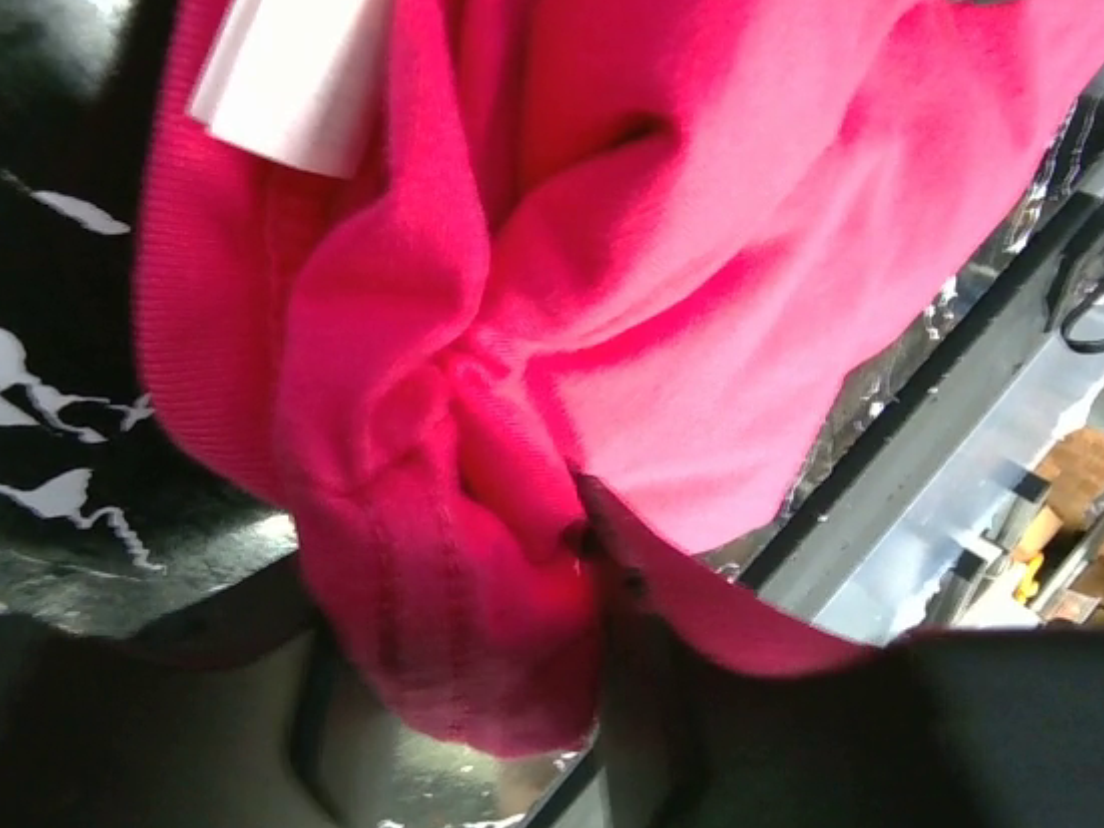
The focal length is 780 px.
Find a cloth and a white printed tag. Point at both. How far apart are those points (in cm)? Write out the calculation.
Cloth: pixel (694, 145), depth ≈ 9.0 cm
White printed tag: pixel (293, 71), depth ≈ 8.0 cm
Gap in the image plane ≈ 4.4 cm
Depth gap = 9.0 - 8.0 = 1.0 cm
Distance = √(gap in the image plane² + depth gap²) = √(4.4² + 1.0²) = 4.5 cm
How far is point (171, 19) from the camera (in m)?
0.083
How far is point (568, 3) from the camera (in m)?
0.088
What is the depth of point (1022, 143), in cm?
17.0
